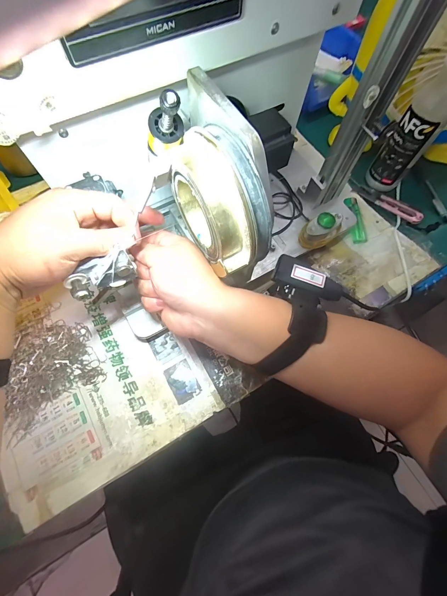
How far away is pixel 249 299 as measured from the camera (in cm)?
25.3

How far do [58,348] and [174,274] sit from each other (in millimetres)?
195

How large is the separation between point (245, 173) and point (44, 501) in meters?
0.367

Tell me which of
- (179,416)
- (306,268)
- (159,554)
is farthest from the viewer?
(159,554)

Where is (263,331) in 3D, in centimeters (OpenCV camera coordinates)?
(3.6, 3.0, 24.8)

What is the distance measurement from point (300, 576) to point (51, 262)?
13.09 inches

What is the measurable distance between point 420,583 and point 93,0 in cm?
37.3

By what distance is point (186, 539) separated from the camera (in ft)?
1.449

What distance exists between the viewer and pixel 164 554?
16.65 inches

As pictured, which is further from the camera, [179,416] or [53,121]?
[179,416]

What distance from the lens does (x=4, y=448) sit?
300 mm

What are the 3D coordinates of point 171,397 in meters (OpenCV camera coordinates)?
(-0.061, 0.117, 0.323)

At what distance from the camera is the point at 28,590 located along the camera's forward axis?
795mm

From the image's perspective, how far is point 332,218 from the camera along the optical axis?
35.8 centimetres

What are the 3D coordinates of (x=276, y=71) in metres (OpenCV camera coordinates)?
(0.064, -0.272, 0.330)

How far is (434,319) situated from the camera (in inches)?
42.64

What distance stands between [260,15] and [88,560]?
1282mm

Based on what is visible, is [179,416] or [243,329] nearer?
[243,329]

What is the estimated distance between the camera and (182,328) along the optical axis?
0.262 meters

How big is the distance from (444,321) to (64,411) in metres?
1.278

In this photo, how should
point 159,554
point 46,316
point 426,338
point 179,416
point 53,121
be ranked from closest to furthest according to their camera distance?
point 53,121 → point 179,416 → point 46,316 → point 159,554 → point 426,338

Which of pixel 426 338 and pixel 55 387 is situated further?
pixel 426 338

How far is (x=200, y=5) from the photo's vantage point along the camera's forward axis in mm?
197
